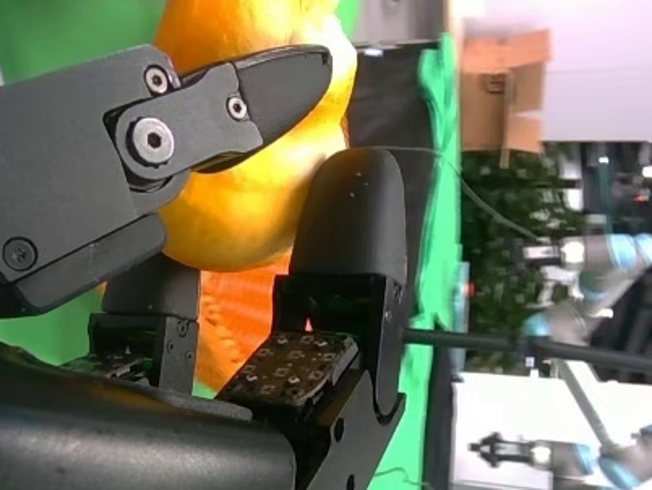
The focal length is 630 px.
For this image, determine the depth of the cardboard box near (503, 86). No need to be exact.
around 8 feet
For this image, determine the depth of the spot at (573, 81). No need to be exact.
around 9 feet
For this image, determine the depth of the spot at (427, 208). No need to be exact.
around 4 feet
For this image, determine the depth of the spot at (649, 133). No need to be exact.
around 9 feet
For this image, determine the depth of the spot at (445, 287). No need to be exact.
around 5 feet
